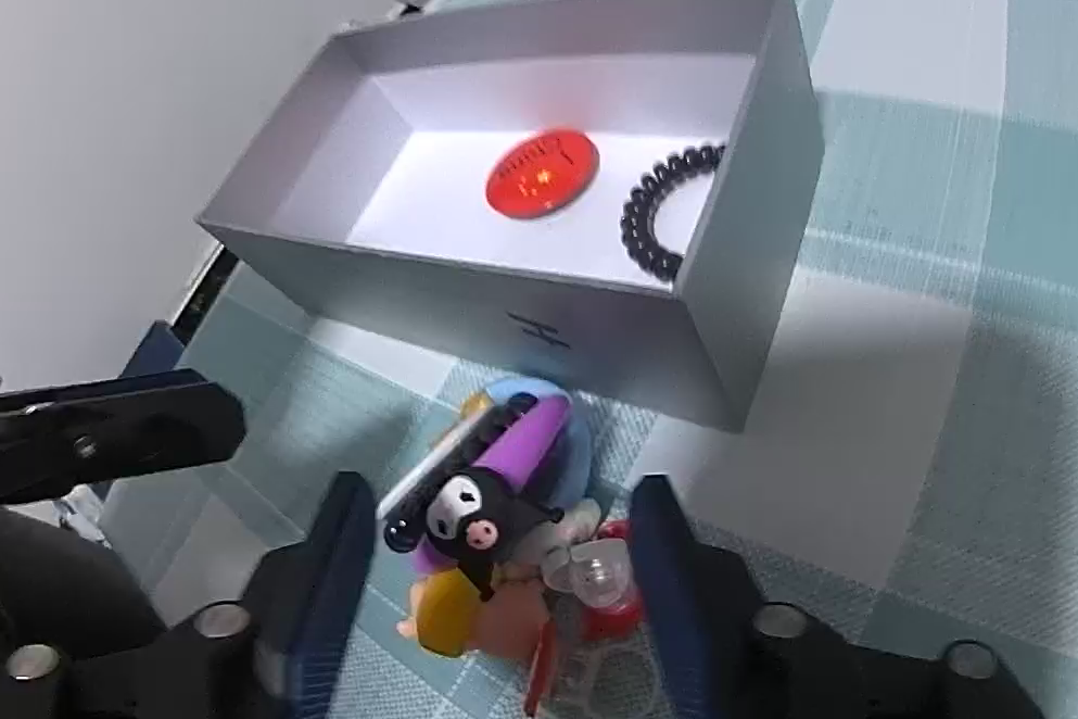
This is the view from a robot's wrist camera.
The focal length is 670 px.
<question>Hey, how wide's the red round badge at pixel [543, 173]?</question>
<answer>0.042 m</answer>
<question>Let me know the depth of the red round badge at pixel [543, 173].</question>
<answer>0.227 m</answer>
